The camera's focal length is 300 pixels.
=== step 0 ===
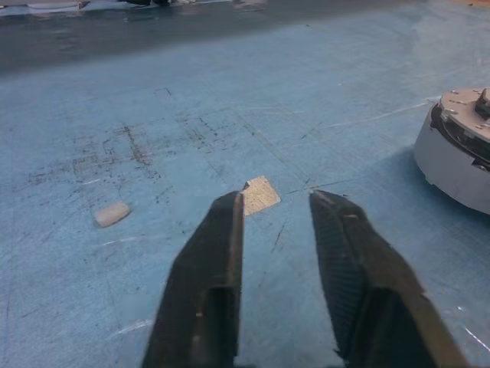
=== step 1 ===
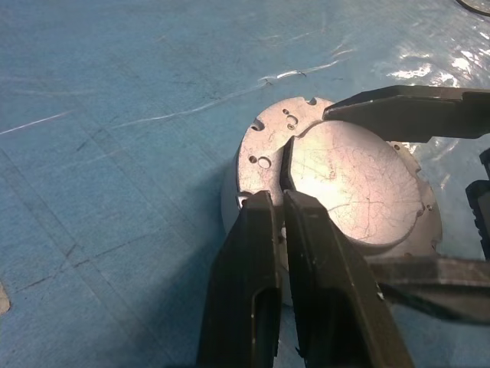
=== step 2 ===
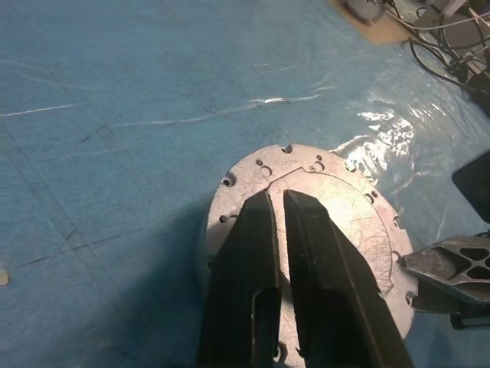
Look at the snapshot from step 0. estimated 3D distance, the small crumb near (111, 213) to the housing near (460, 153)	182 millimetres
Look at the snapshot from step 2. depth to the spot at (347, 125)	286 millimetres
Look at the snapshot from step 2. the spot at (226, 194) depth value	123 millimetres
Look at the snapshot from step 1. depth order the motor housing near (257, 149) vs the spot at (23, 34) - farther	The spot at (23, 34)
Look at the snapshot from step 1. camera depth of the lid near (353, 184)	117 millimetres
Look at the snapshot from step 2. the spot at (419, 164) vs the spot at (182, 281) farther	The spot at (419, 164)
